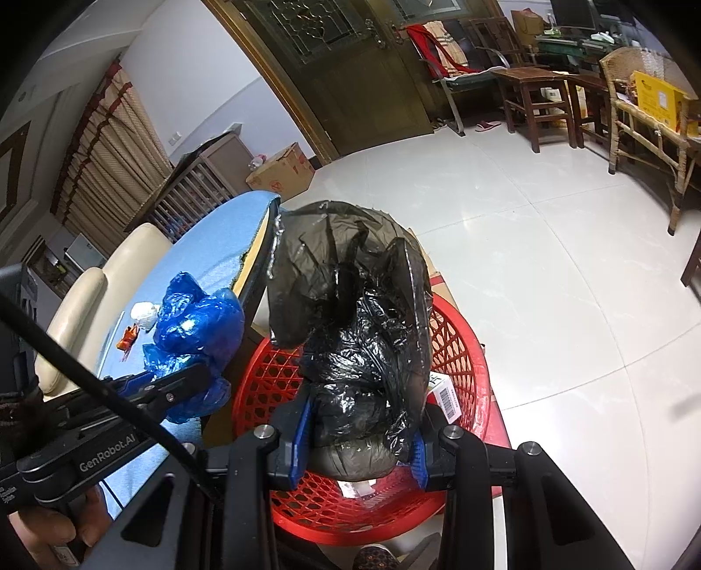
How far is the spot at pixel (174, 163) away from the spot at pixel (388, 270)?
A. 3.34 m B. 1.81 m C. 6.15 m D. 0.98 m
A

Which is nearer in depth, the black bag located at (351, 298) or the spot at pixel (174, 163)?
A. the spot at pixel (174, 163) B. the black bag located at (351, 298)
B

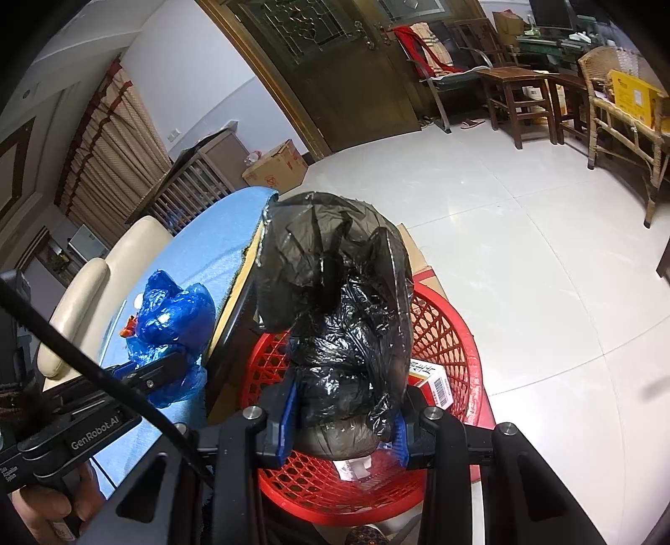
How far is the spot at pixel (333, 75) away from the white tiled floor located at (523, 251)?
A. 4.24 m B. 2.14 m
B

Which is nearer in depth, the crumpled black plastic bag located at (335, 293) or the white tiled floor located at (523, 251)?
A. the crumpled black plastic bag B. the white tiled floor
A

